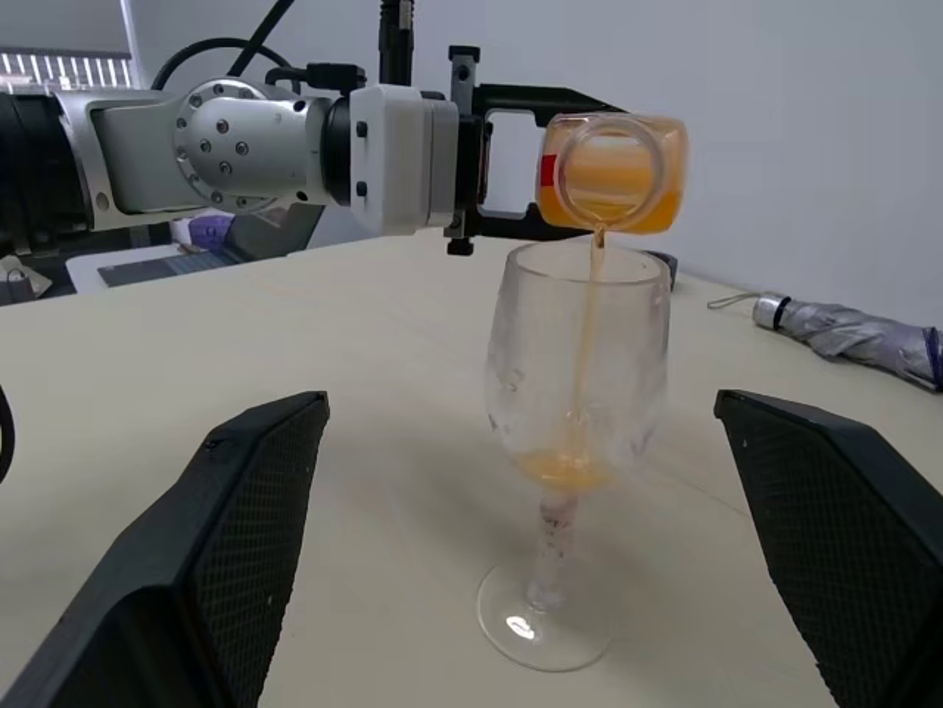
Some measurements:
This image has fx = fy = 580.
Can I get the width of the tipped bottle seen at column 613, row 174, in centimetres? 5.1 cm
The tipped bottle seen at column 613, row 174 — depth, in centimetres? 20.0 cm
